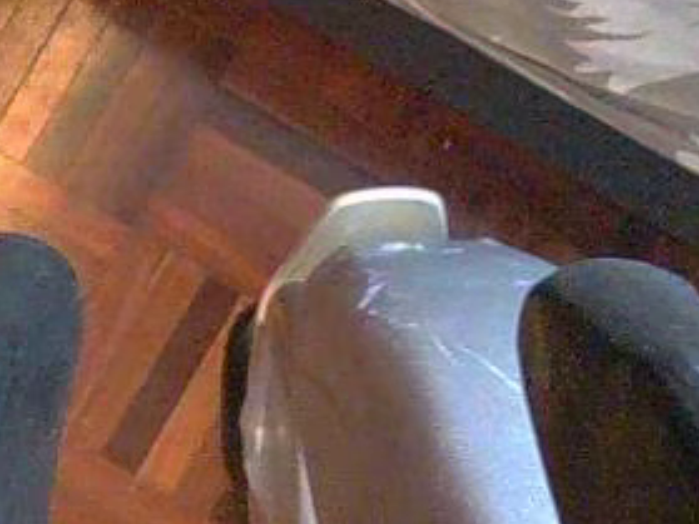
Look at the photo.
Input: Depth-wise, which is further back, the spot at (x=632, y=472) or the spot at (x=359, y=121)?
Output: spot at (x=359, y=121)
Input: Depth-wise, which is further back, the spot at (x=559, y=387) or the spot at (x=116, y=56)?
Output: spot at (x=116, y=56)
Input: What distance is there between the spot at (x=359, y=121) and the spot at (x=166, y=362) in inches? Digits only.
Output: 7.1
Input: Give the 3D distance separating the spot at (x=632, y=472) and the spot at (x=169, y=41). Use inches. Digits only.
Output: 21.4
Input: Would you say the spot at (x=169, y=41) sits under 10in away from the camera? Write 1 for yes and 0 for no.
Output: 0
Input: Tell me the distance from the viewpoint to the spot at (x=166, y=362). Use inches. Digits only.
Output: 23.4
